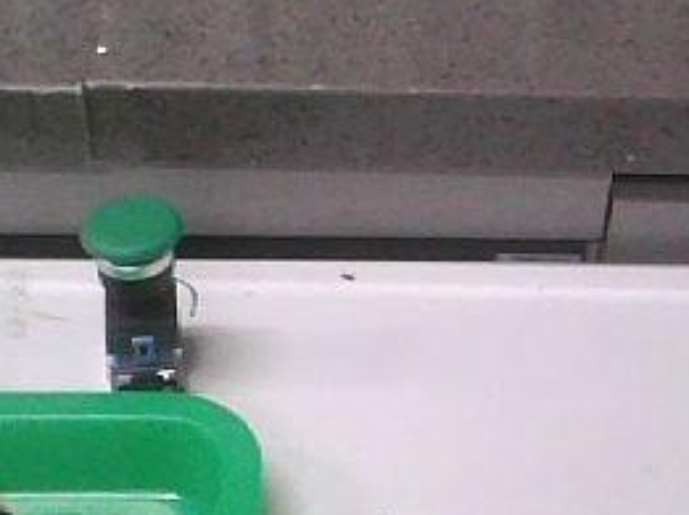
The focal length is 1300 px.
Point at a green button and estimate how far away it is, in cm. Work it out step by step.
Pixel: (130, 228)
Opposite edges: (87, 252), (172, 209)
Size in the image = sqrt((172 - 87)**2 + (252 - 209)**2) = 95 px
Real size ~ 3.6 cm
Distance from the camera = focal length * real size / size in the image = 1300 * 3.6 / 95 = 49.3 cm
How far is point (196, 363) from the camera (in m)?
0.537
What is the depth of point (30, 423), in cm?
46.6
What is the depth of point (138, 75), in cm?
54.6
